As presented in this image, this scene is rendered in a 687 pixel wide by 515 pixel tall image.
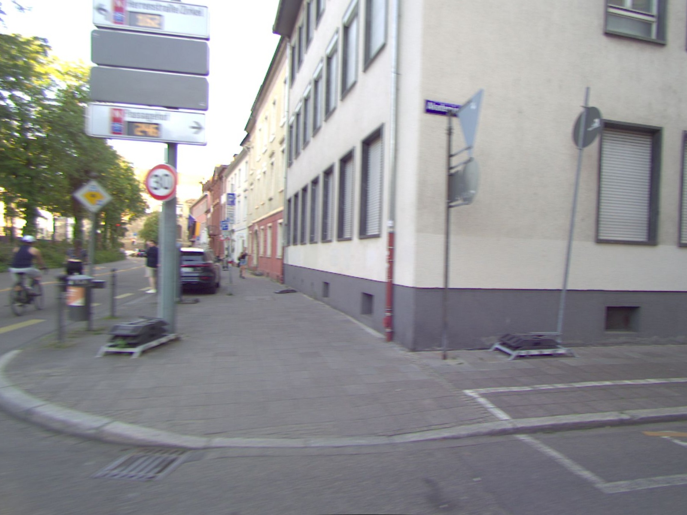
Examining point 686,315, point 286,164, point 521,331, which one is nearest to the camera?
point 521,331

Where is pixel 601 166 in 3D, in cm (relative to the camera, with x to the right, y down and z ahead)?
(462, -157, 730)

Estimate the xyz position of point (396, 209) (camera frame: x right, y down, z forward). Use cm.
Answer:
(90, -77, 705)

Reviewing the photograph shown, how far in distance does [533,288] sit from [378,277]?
8.89 feet

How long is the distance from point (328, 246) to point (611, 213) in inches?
265

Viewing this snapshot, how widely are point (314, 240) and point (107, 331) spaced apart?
6.91m

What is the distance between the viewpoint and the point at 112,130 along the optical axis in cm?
694

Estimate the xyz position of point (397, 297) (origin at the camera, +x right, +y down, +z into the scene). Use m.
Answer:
(0.90, 0.63, 6.98)

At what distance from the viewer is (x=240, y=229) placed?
131 ft

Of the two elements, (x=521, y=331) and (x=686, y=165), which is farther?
(x=686, y=165)

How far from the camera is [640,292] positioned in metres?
7.32

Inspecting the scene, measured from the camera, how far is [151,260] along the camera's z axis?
16.0 meters

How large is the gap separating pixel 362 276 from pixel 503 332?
3114mm

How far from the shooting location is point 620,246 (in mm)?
7215

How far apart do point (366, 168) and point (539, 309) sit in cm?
442

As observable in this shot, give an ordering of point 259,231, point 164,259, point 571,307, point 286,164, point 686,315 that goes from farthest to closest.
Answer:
point 259,231 → point 286,164 → point 164,259 → point 686,315 → point 571,307

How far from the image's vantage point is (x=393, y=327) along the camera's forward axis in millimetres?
7077

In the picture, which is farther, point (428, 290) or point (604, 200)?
point (604, 200)

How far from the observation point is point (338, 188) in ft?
35.6

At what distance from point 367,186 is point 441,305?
3623 mm

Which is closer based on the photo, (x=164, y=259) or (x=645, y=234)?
(x=645, y=234)

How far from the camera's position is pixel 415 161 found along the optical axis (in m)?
6.41

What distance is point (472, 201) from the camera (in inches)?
259
